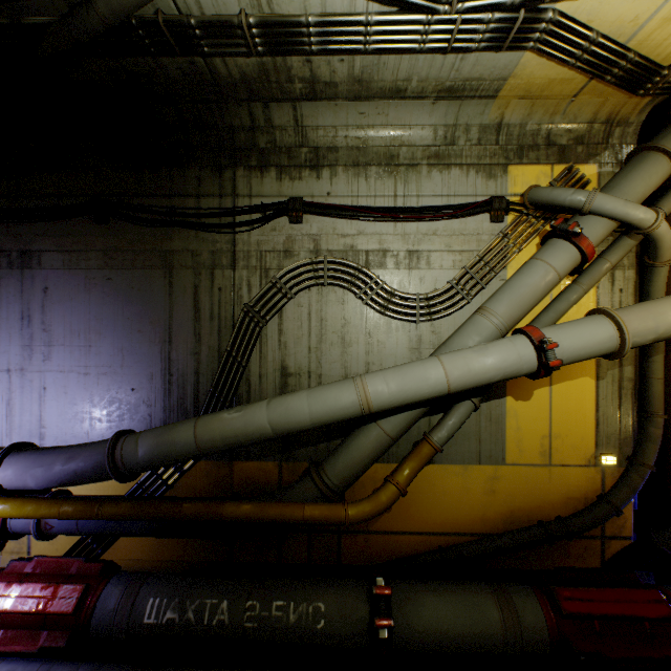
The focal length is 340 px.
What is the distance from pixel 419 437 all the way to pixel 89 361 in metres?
5.22

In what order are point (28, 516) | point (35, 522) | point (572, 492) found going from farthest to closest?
point (572, 492)
point (35, 522)
point (28, 516)

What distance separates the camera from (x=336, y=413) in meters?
3.89

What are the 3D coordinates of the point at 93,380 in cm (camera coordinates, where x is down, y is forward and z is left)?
(69, 520, 375)

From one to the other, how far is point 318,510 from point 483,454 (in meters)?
2.65

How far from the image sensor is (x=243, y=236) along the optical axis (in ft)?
16.9

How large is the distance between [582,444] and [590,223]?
316 centimetres

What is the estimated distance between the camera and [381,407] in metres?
3.92

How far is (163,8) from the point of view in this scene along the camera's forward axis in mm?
3369

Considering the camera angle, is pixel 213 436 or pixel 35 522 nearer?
pixel 213 436

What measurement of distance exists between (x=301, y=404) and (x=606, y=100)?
5810 millimetres

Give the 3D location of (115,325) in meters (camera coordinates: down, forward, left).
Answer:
(-0.15, 5.19, 3.40)

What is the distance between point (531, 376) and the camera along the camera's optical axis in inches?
160

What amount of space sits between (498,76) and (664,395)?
4994 mm

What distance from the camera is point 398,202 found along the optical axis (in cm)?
507

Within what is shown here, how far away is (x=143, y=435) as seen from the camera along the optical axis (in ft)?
13.3

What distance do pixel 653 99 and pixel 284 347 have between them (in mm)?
6178

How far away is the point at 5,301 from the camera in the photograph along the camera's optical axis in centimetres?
524

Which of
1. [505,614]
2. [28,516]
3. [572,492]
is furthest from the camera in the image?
[572,492]

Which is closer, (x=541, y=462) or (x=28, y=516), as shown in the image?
(x=28, y=516)

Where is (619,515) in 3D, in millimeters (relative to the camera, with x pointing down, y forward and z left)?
(2506, 4676, -3952)

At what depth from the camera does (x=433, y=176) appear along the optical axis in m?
5.05

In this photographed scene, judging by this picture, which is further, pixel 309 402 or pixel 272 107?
pixel 272 107
